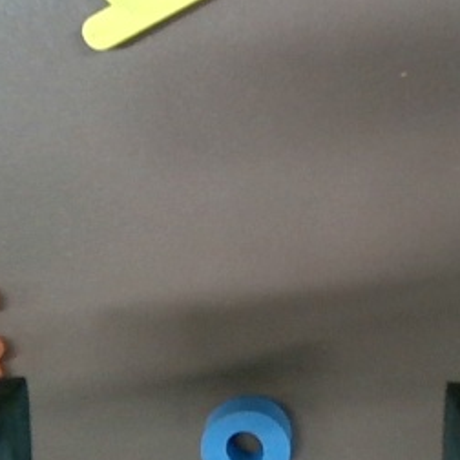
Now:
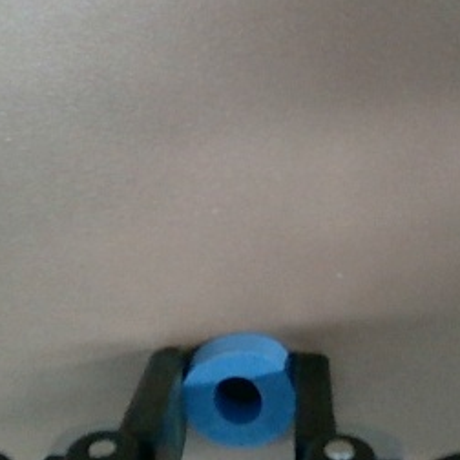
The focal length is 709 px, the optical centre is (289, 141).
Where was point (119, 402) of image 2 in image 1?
[155, 455]
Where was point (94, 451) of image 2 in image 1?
on the gripper
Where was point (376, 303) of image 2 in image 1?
[353, 366]
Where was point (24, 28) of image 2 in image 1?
[82, 172]
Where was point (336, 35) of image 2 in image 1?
[313, 170]
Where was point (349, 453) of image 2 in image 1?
on the gripper
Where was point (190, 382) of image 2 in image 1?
[207, 438]
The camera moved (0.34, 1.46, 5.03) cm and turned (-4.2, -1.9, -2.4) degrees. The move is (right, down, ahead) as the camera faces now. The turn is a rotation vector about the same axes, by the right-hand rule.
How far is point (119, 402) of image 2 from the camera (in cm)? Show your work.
Same point in image 1: (155, 455)
Lens distortion: small
With the camera's turn undone = (155, 455) rotated by (4.2, 1.9, 2.4) degrees = (171, 388)
Shift in x = 171 - 119 = 52 px
Pixels from centre = 171 - 289 = -118 px
Depth = (focal length * move right - pixels from centre * move ahead) / shift = (709 * 0.34 - (-118) * 5.03) / 52 = (241.06 - (-593.54)) / 52 = 834.6 / 52 = 16.1 cm
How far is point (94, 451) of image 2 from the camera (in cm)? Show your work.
Same point in image 1: it moves with the camera, so can't triangulate
Estimated depth ≈ 11.6 cm
